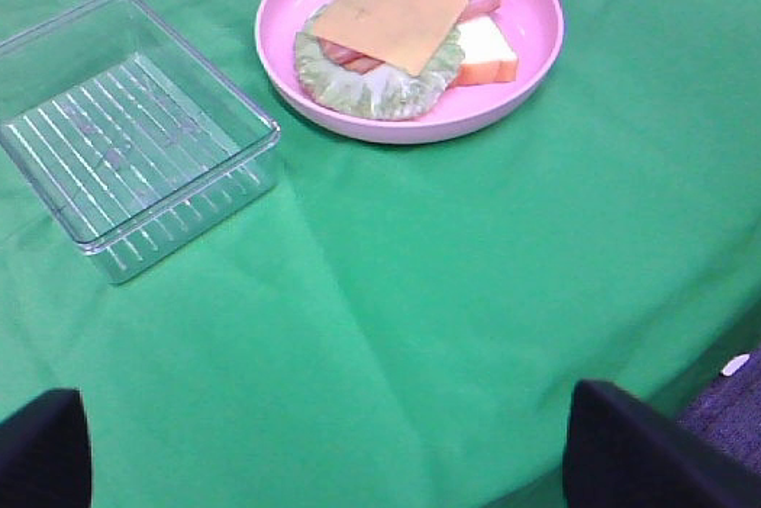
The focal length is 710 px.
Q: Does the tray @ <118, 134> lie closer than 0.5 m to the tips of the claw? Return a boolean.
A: True
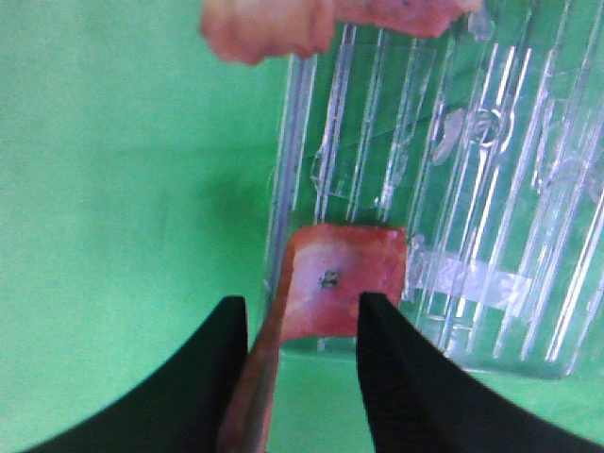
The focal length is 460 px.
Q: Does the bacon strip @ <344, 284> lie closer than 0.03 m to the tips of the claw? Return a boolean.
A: False
